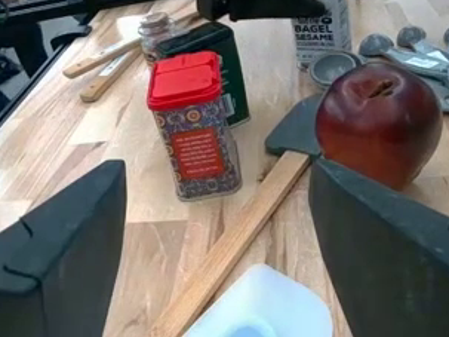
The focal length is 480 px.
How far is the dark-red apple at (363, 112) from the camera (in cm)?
25.4
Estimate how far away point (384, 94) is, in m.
0.256
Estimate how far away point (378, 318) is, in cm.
7.8
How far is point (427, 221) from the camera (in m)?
0.074
